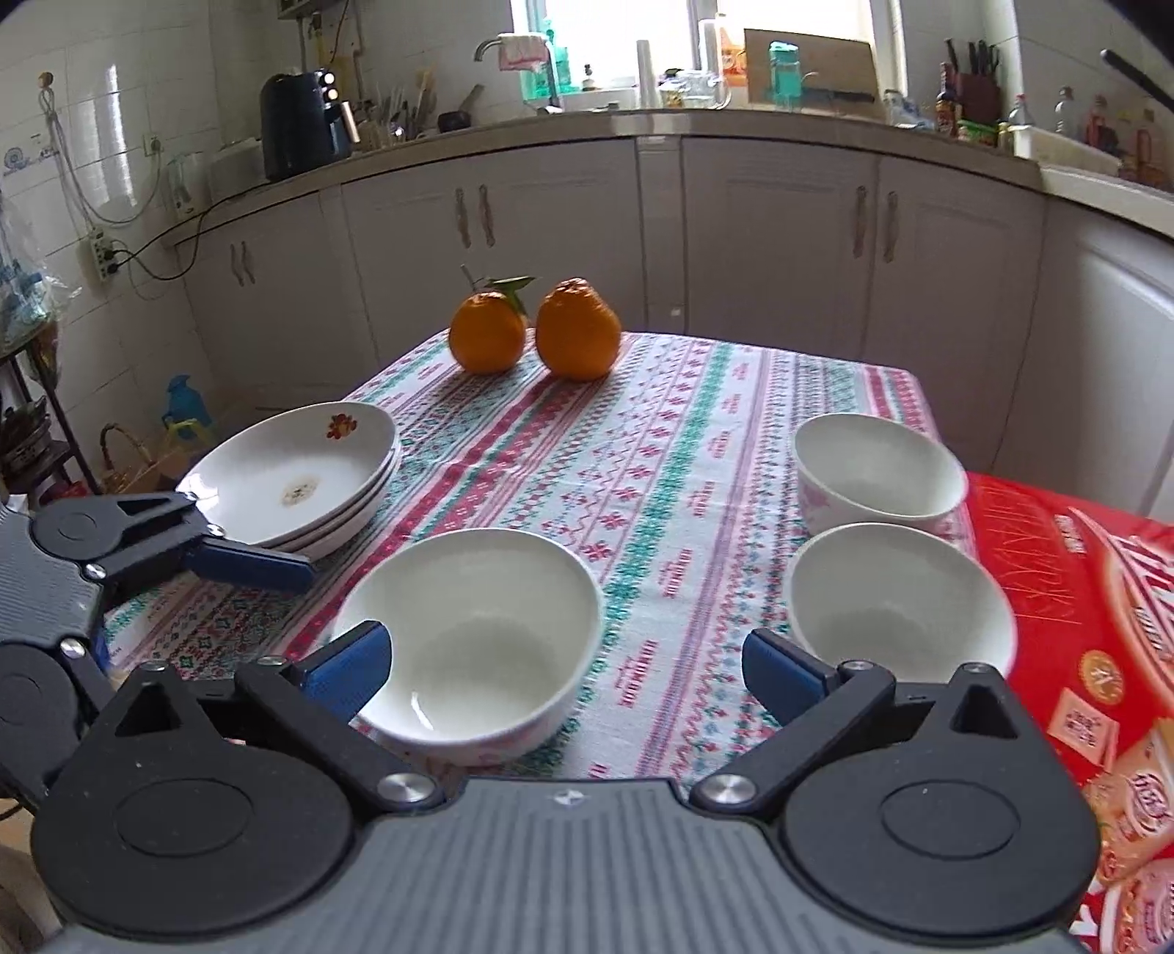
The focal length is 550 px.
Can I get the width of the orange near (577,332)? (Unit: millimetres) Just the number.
80
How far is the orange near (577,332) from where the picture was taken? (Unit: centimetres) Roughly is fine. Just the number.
46
